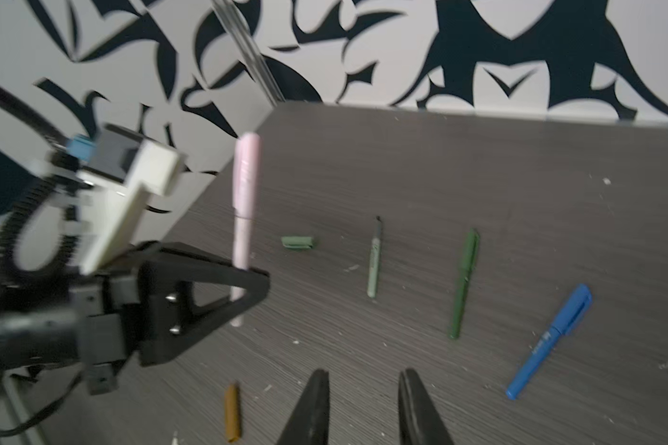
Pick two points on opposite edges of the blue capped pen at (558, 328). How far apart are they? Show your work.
True span ≈ 13.7 cm
Edges: (509, 398), (588, 288)
Apparent span = √((588 − 509)² + (398 − 288)²) = 135 px
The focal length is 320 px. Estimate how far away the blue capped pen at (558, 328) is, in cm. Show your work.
Distance = focal length × true span ÷ apparent span = 320 × 13.7 ÷ 135 = 32.5 cm
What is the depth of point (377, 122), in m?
0.661
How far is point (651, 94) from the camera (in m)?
0.459
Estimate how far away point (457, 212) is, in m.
0.465
